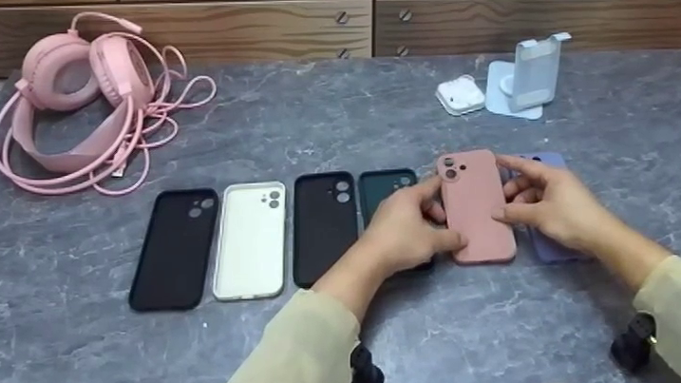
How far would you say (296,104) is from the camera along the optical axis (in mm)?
741

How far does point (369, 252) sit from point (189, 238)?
0.230 meters

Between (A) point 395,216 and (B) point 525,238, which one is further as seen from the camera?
(B) point 525,238

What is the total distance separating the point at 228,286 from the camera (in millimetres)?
572

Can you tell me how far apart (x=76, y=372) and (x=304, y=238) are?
0.254 metres

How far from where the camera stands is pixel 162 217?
626 mm

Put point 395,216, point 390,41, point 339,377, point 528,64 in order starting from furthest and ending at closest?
point 390,41 > point 528,64 > point 395,216 > point 339,377

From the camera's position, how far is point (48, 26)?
2.422 ft

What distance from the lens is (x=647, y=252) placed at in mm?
460

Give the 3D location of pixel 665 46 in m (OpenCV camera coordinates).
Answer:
(0.533, -0.237, 0.796)

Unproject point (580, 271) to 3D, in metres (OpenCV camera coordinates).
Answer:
(0.269, 0.090, 0.568)

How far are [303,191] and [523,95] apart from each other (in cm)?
33.4

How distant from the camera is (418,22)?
0.753m

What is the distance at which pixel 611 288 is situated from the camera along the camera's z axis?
0.556 metres

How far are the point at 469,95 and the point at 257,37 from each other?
0.327 metres

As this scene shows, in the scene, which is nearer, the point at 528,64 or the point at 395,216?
the point at 395,216

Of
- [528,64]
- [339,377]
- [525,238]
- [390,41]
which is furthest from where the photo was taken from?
[390,41]

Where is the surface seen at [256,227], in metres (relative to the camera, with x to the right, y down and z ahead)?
(-0.097, 0.041, 0.615)

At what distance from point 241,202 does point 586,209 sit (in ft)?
1.275

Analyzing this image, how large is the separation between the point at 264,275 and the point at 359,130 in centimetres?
24.4

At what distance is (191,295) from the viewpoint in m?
0.569

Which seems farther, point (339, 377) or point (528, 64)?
point (528, 64)

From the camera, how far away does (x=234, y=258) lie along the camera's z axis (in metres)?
0.592
